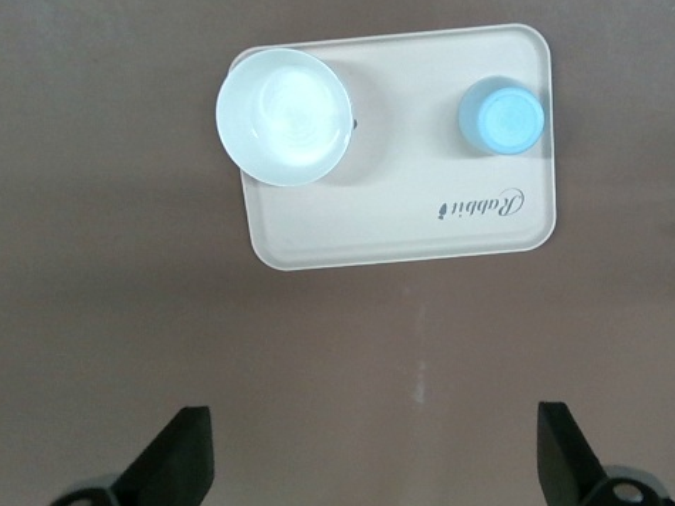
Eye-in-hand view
Is the light blue cup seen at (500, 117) inside a full-height crop that spans from the image's left edge to the gripper?
No.
Camera's-eye view: which sideways move, right or left, would risk hitting the light blue cup?
Right.
